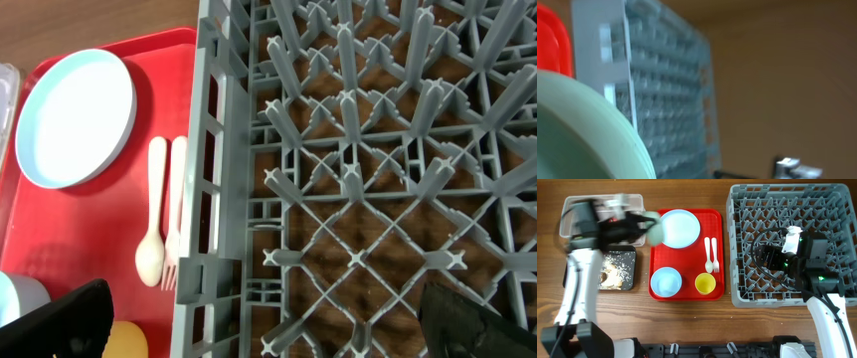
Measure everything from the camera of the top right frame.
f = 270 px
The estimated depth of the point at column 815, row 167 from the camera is 842 millimetres.
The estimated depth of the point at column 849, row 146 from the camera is 826 millimetres.
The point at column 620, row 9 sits 405 millimetres from the camera.
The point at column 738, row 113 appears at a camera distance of 890 millimetres.
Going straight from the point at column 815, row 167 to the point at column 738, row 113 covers 278 millimetres.
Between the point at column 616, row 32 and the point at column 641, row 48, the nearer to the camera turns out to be the point at column 616, row 32.
